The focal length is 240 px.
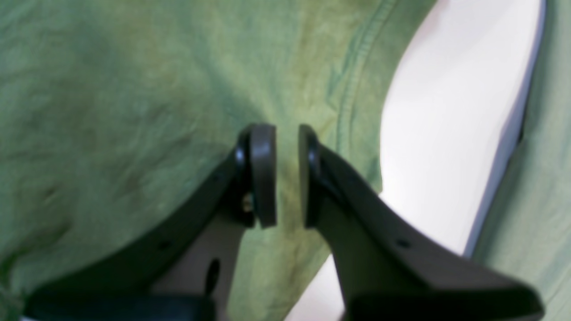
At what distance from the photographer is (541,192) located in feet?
0.61

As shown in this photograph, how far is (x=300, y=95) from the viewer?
143mm

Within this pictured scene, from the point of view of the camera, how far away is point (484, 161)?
0.18 meters

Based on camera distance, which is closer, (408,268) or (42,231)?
(408,268)

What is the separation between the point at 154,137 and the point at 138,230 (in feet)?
0.17

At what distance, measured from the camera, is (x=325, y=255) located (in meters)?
0.15

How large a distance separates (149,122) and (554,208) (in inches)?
11.78

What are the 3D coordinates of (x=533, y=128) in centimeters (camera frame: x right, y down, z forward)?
(18.4, -2.4, 17.9)

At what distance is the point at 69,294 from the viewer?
42 mm

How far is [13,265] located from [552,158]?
35.0 cm

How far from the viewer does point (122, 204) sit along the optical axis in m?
0.13

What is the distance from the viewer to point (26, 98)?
114 mm

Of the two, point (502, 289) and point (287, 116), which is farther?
point (287, 116)

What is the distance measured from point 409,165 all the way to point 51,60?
206 millimetres

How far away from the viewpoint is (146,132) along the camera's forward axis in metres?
0.13

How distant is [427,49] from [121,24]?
0.18 m

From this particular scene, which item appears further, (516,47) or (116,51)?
(516,47)

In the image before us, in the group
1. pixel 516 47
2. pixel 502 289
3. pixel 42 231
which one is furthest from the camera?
pixel 516 47

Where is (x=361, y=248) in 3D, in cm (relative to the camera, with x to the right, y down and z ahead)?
(2.0, 2.4, 6.7)

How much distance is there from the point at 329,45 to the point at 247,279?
5.80 inches

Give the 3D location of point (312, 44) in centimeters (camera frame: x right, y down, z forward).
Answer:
(1.5, -6.7, 14.1)

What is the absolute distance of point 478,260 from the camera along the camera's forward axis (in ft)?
0.59

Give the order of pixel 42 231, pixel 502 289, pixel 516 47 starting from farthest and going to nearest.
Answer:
pixel 516 47 → pixel 42 231 → pixel 502 289
